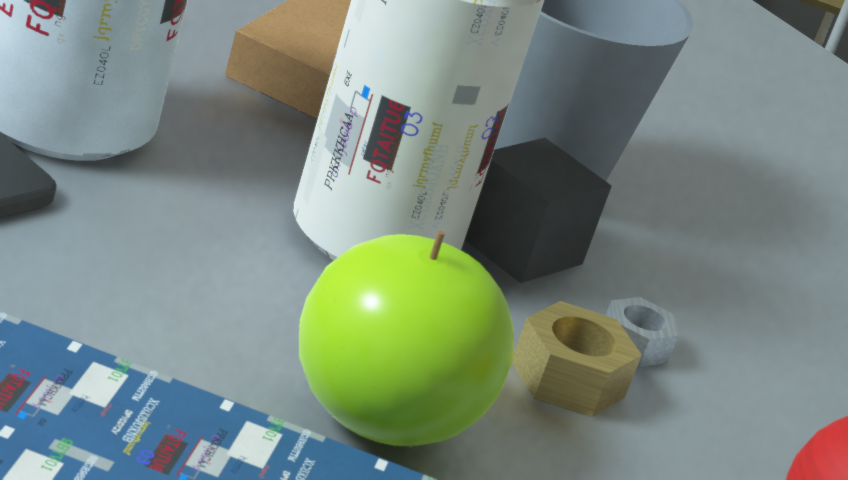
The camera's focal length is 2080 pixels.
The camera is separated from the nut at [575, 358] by 0.748 m.
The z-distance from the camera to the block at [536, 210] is 0.809 m.
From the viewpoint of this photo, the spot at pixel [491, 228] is 0.828 m away.
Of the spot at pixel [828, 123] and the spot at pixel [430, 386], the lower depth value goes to the spot at pixel [430, 386].
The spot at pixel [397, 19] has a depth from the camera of 0.742 m.
